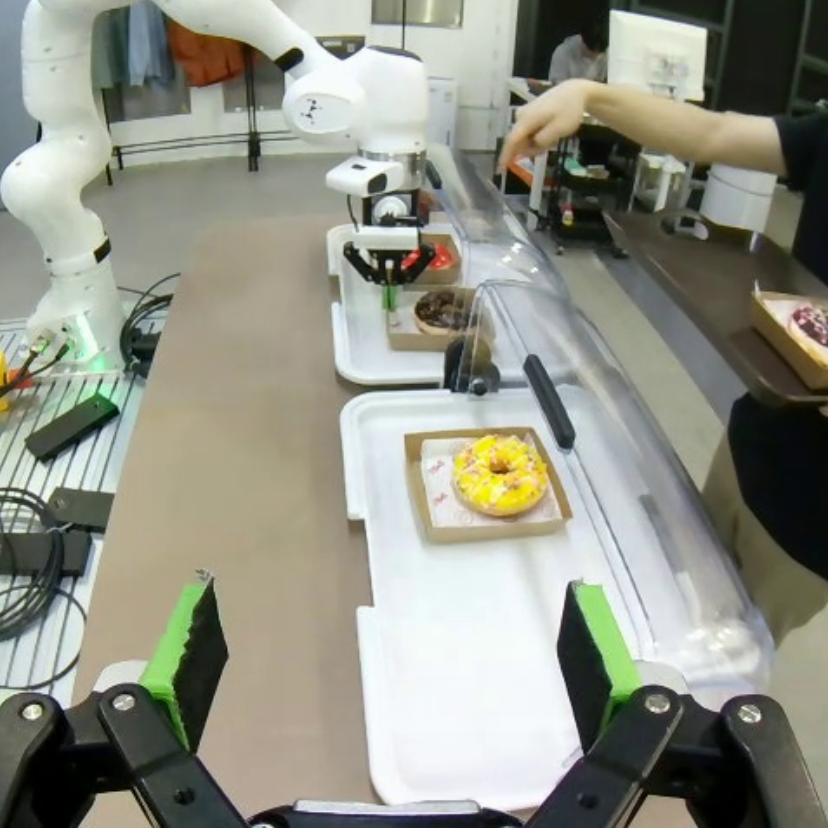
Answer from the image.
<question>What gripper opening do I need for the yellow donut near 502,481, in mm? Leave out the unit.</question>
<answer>93</answer>
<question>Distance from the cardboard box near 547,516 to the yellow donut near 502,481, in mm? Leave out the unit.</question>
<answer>56</answer>
